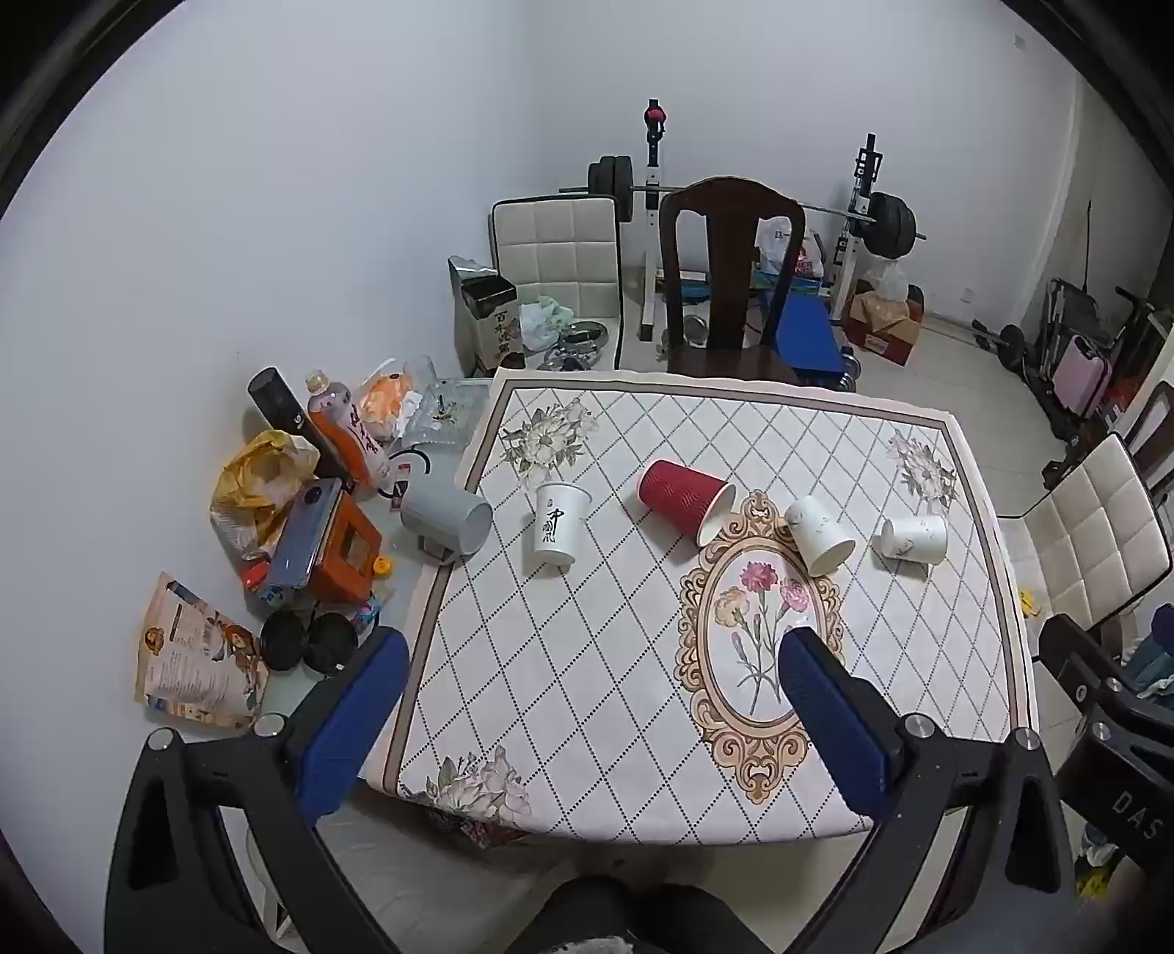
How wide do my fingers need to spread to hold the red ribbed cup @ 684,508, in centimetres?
Around 7.4 cm, I'd say.
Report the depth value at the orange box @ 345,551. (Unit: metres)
That's 0.529 m.
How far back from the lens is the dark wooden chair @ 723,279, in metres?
Depth: 1.176 m.
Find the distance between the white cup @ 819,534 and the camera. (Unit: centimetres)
Maybe 51.2 cm.
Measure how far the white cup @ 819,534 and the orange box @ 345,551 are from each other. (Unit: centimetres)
Roughly 60.8 cm.
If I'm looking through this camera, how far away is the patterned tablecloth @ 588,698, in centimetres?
Depth: 48.4 cm.
